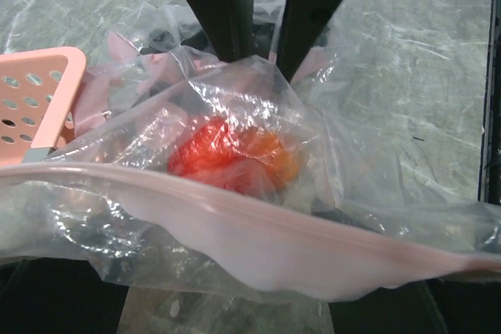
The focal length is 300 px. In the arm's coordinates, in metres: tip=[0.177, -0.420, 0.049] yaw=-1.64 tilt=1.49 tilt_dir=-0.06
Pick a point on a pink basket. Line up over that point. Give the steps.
Pink basket: at (10, 90)
Where the gripper would land: (228, 204)
Offset right in the image: about -0.125 m
Offset up in the image: about 0.064 m
Image right, in the arm's axes = (cos(yaw), sin(yaw)) = (cos(-1.64), sin(-1.64)) = (-0.069, -0.998)
Image up, in the arm's axes = (-sin(yaw), cos(yaw)) = (0.998, -0.069)
Move = offset right * image right + offset up * image up = -0.125 * (-0.069, -0.998) + 0.064 * (0.998, -0.069) = (0.072, 0.120) m
Goal = tip + move = (0.177, -0.420) + (0.072, 0.120) = (0.249, -0.300) m
Distance to move = sqrt(0.072^2 + 0.120^2) = 0.140 m
Lined up before moving (within 0.02 m)? 0.140 >= 0.02, so no
